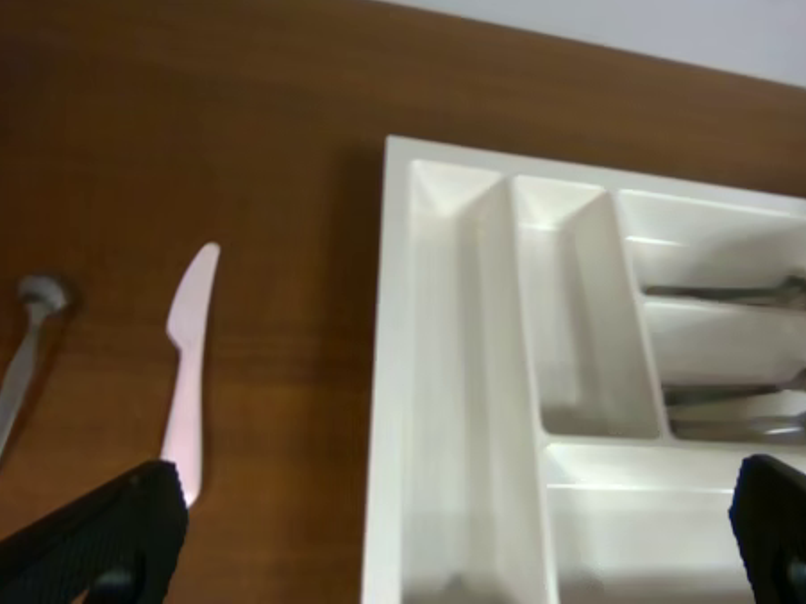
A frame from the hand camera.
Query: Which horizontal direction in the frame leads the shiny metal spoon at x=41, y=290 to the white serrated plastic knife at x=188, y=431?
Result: right
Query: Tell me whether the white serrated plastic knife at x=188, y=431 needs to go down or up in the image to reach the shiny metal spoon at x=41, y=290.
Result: up
